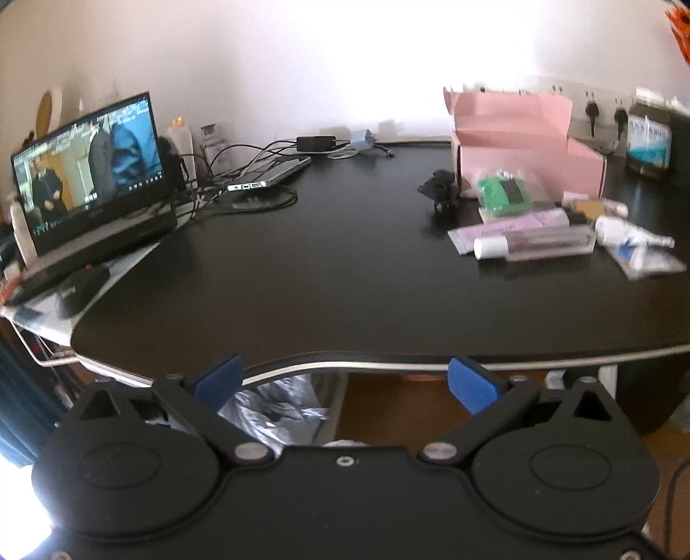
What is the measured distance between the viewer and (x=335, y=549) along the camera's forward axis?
0.117ft

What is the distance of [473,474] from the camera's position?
0.164 ft

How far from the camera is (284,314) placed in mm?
202

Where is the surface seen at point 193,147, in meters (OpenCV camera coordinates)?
(-0.384, -0.337, 0.698)

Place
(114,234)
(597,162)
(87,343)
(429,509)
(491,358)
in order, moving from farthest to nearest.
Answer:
(114,234), (597,162), (87,343), (491,358), (429,509)

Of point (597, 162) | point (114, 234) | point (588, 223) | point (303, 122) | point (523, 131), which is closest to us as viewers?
point (588, 223)

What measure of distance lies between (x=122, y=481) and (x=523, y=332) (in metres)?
0.184

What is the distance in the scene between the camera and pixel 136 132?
50.8 cm

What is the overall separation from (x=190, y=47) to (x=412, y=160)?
631mm

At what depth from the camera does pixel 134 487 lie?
0.040 metres

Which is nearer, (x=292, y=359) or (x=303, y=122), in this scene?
(x=292, y=359)

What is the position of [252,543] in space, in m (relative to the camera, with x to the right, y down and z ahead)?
(-0.014, 0.040, 0.035)

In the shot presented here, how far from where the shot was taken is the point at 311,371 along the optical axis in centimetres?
17.1

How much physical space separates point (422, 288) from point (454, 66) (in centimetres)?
56.2

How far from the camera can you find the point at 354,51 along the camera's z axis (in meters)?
0.542

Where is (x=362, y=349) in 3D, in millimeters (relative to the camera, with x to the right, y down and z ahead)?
(9, 37, 169)

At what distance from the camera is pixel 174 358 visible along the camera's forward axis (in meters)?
0.178

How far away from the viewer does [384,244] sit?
26.0 cm

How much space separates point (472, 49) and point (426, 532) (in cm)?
71.5

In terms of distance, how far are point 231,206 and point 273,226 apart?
119 millimetres

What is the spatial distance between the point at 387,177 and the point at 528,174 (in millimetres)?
189

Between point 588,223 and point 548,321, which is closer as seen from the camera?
point 548,321

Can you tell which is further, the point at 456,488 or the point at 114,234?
the point at 114,234
